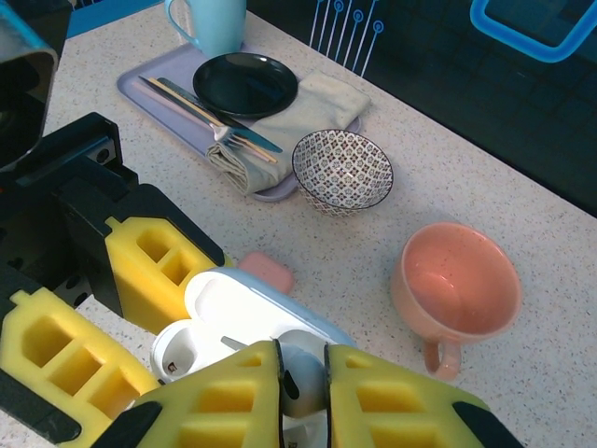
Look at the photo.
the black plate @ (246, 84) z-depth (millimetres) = 531
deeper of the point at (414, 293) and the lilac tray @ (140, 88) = lilac tray @ (140, 88)
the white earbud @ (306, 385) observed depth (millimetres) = 82
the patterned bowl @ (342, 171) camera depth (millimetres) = 467
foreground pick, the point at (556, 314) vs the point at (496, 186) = point at (556, 314)
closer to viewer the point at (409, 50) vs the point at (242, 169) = point at (242, 169)
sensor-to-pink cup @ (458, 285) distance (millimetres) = 403
